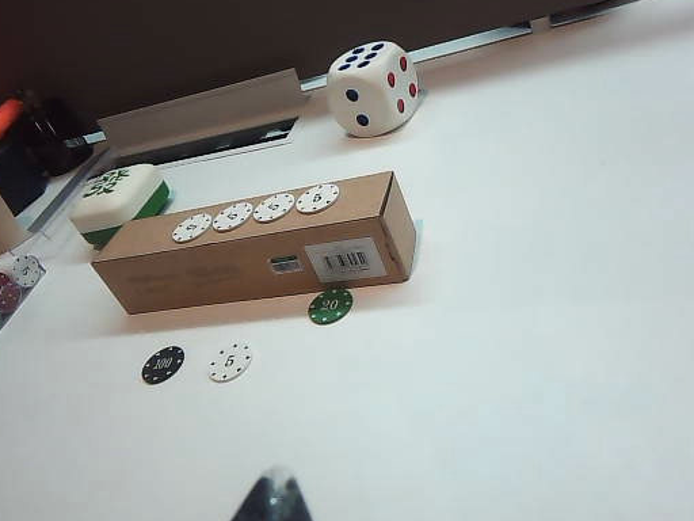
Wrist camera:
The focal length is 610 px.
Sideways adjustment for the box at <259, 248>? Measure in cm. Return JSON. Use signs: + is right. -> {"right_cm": -6.2}
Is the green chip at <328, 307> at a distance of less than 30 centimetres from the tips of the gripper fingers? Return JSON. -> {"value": false}
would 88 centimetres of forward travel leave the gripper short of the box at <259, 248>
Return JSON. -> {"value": false}
